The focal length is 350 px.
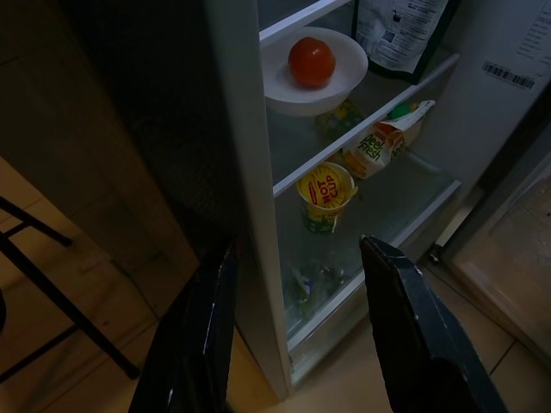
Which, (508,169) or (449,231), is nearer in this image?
(508,169)

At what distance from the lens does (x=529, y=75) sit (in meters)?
0.476

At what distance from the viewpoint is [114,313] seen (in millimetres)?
930

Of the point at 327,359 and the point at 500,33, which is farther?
the point at 327,359

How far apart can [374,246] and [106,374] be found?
95.9 centimetres

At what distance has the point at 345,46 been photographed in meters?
0.467

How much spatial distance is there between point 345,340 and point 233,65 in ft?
2.646

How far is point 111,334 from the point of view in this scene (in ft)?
2.954

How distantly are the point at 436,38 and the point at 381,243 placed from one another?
17.02 inches

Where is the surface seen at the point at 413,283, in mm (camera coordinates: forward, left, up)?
(79, -32, -17)

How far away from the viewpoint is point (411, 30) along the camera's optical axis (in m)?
0.439

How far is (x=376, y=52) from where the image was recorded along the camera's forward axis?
483mm

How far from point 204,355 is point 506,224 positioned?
70.1 cm

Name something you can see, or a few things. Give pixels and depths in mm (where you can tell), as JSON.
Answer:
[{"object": "white side wall", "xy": [265, 232]}, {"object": "small carton", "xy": [378, 142], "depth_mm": 502}, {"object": "yellow cup", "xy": [326, 192], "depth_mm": 571}]

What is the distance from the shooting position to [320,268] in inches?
24.50

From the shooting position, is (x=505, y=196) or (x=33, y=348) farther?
(x=33, y=348)

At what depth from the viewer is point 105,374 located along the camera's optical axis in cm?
85.0

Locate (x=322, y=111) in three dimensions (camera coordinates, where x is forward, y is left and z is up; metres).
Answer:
(0.438, -0.060, 0.123)
